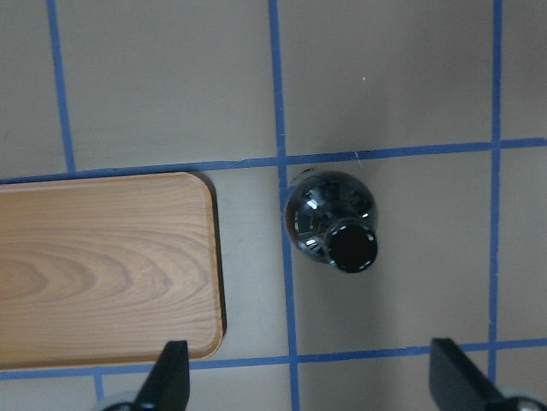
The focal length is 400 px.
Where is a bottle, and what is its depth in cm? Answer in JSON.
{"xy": [326, 201], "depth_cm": 28.9}
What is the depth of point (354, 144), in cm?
44.7
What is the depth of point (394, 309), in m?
0.472
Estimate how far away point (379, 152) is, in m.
0.448
